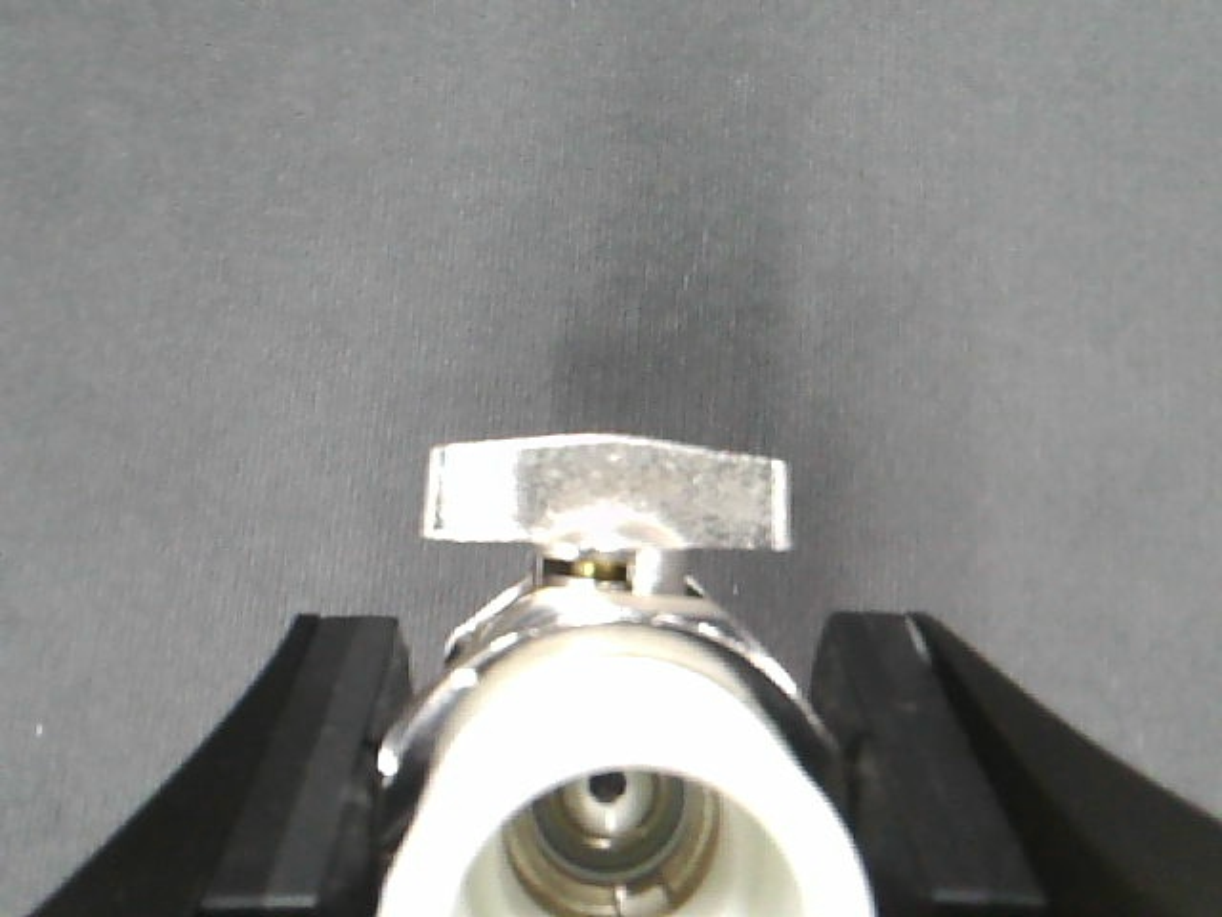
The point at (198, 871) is 19.7cm above the table.
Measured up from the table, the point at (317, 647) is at 17.2cm.
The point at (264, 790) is 19.0cm above the table.
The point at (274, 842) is 19.4cm above the table.
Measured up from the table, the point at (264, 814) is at 19.2cm.
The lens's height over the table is 27.5cm.
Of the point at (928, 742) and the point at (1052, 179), the point at (1052, 179) is lower.
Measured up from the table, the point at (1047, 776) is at 19.2cm.
